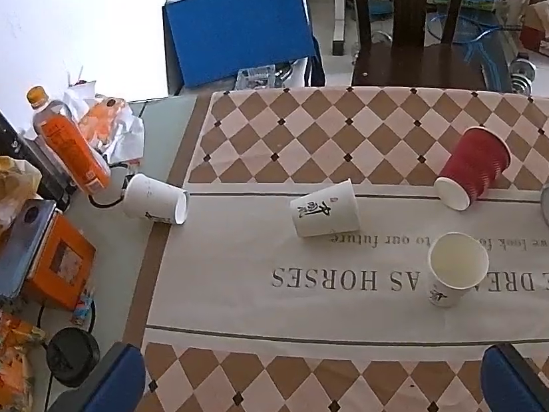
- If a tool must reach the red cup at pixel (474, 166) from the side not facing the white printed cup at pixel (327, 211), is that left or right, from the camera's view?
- right
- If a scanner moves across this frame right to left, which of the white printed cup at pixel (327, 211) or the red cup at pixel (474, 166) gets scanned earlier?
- the red cup
